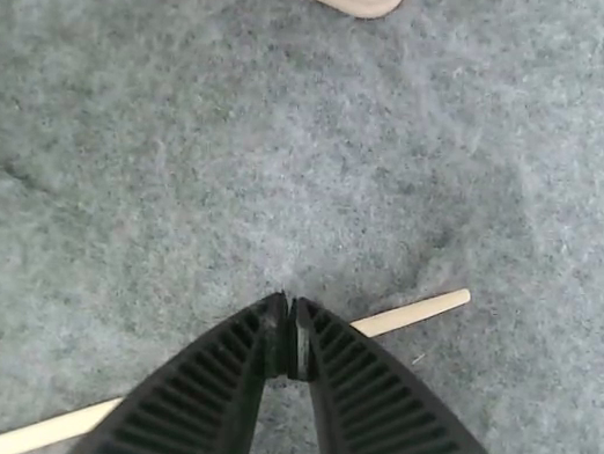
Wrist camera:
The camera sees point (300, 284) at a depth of 16 cm.
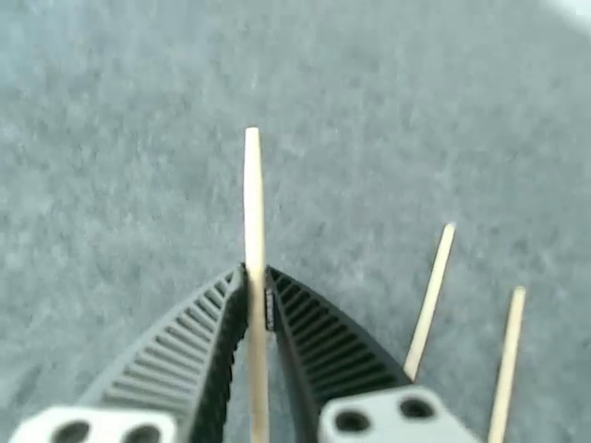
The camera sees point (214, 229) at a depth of 21 cm.
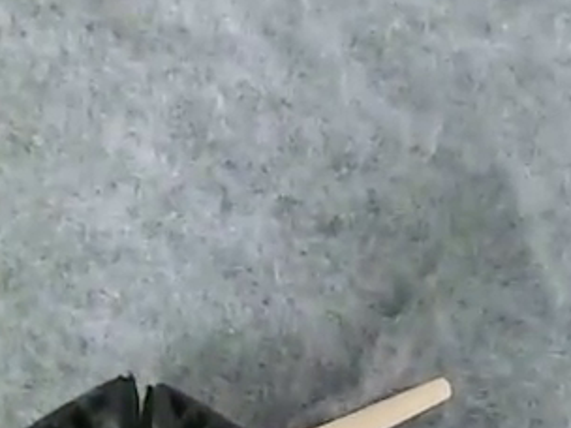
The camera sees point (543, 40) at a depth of 20 cm.
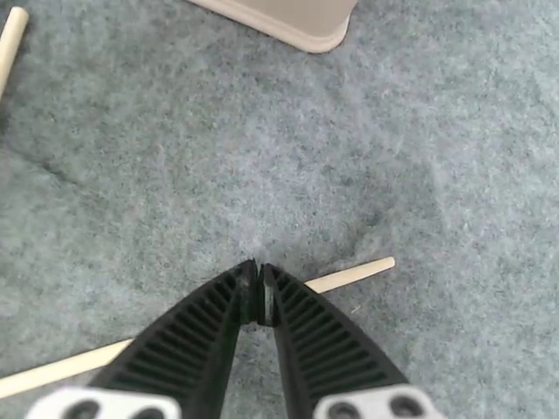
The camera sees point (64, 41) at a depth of 15 cm.
